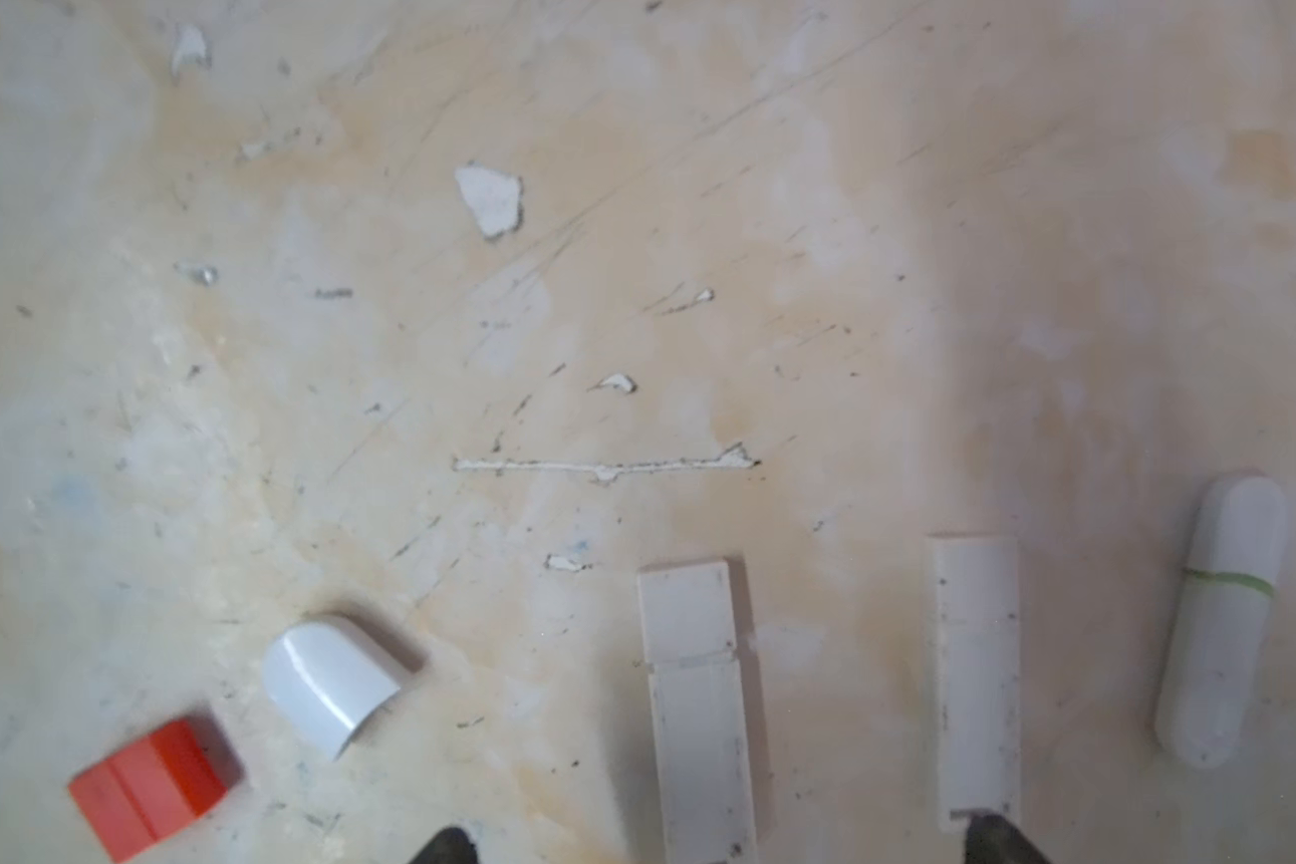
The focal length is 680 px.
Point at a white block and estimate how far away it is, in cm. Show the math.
Pixel: (685, 595)
Opposite edges: (655, 730), (745, 720)
Size in the image = sqrt((745 - 655)^2 + (730 - 720)^2) = 91 px
Physical size ≈ 1.8 cm
Distance = focal length * physical size / size in the image = 680 * 1.8 / 91 = 13.5 cm
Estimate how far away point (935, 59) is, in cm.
13.9
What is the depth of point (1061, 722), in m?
0.15
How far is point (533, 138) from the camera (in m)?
0.13
